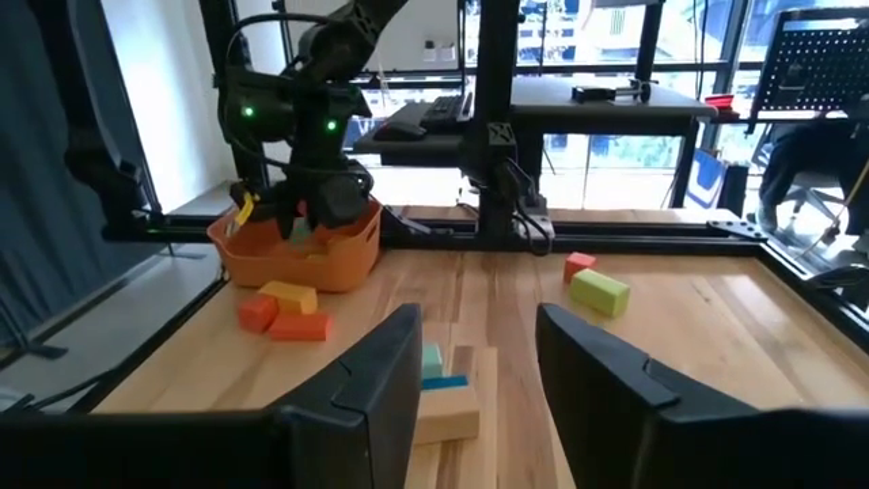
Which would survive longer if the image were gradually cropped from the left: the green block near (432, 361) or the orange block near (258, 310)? the green block
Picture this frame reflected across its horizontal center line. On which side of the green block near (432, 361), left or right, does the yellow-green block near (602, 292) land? right
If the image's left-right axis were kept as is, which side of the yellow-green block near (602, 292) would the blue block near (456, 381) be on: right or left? left
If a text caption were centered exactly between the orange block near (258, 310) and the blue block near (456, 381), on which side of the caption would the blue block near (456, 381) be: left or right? right
